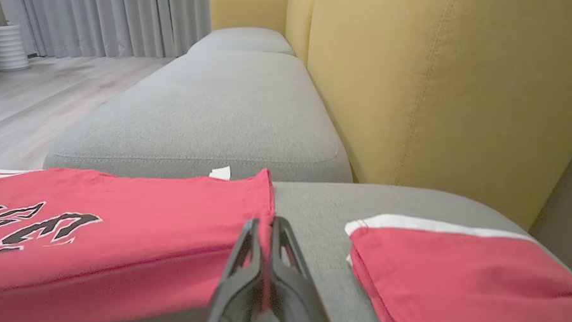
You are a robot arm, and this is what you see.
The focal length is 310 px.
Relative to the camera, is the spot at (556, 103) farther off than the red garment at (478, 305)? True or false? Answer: True
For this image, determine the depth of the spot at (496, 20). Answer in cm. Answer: ~41.5 cm
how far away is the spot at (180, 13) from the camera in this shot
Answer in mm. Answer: ~3272 mm
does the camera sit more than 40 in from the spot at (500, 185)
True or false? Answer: False
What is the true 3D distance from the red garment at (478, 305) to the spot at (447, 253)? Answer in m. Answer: ~0.046 m
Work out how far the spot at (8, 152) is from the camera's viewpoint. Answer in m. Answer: ~1.230 m
